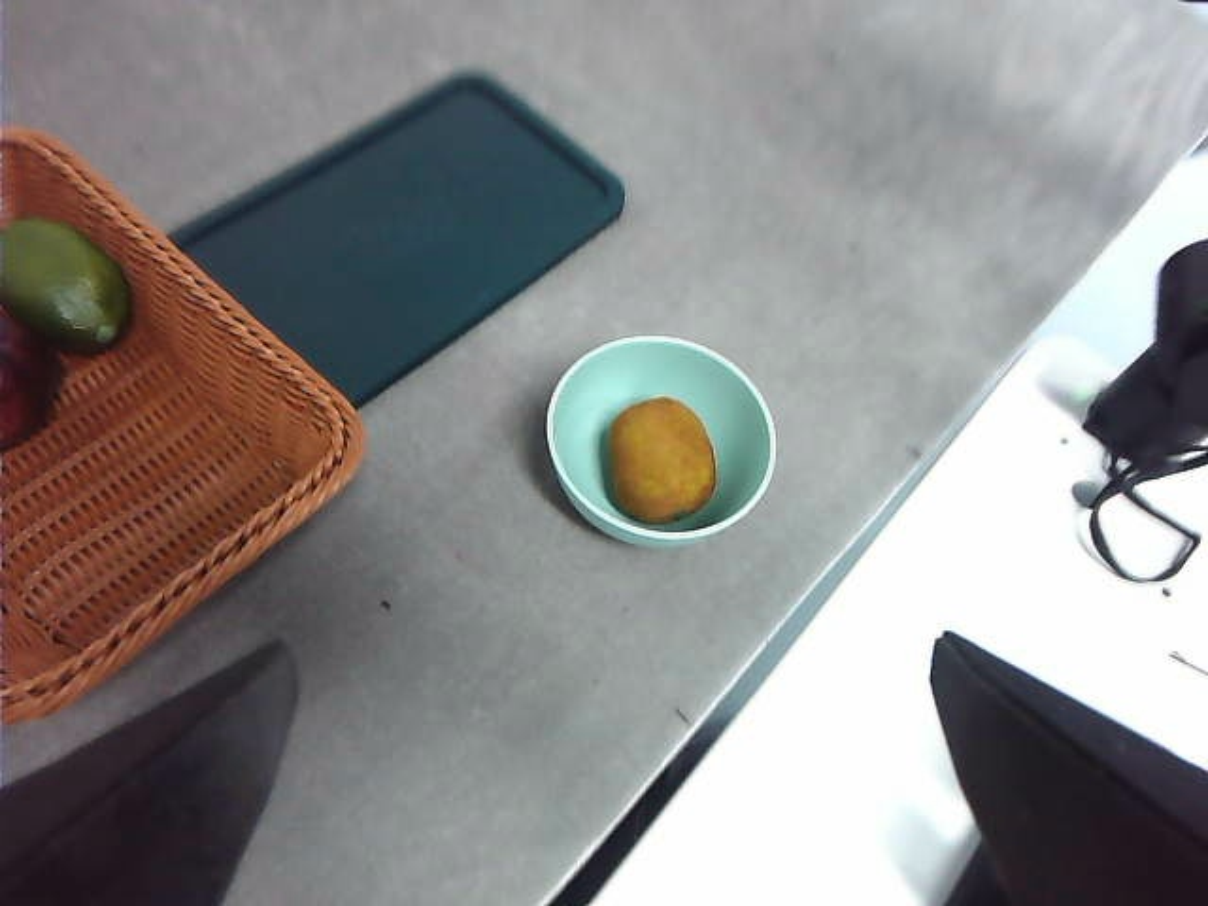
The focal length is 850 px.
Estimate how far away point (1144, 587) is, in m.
0.495
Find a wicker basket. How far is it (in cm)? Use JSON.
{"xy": [195, 442], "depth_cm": 44.9}
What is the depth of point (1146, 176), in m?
0.677
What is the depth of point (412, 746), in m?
0.401
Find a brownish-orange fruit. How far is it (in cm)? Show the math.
Location: (661, 452)
Edge pixels: (610, 465), (715, 454)
Span in the image = sqrt((715 - 610)^2 + (465 - 454)^2) = 106 px
Actual span ≈ 5.6 cm
Depth = focal length * actual span / span in the image = 850 * 5.6 / 106 = 44.9 cm
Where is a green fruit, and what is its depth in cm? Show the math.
Location: (65, 287)
Edge pixels: (29, 327), (91, 242)
Span in the image = sqrt((91 - 29)^2 + (327 - 242)^2) = 105 px
Actual span ≈ 5.2 cm
Depth = focal length * actual span / span in the image = 850 * 5.2 / 105 = 42.1 cm
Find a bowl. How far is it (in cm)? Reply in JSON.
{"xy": [623, 372], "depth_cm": 47.8}
